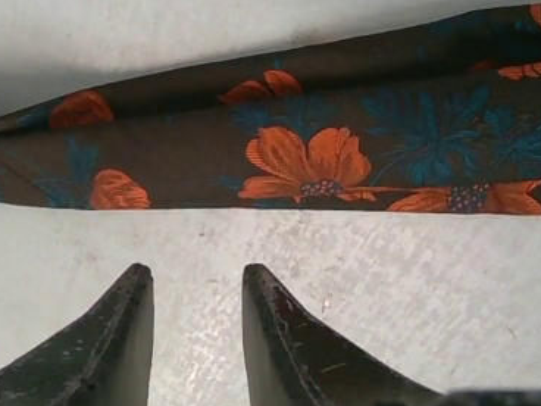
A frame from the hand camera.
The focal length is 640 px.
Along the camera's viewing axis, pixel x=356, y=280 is two hundred twenty-one millimetres out.
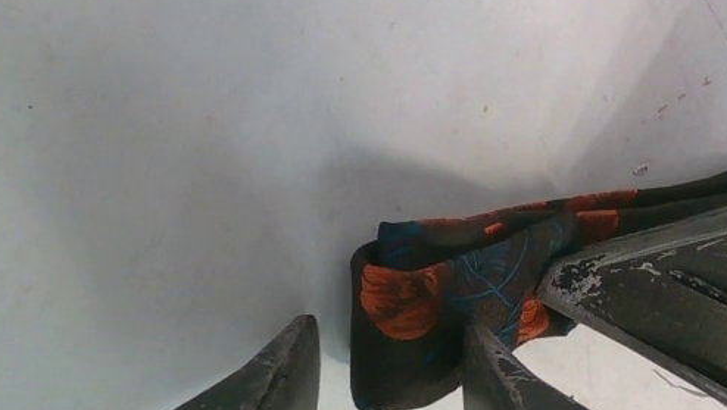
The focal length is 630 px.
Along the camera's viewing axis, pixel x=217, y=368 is one hundred forty-two millimetres out.
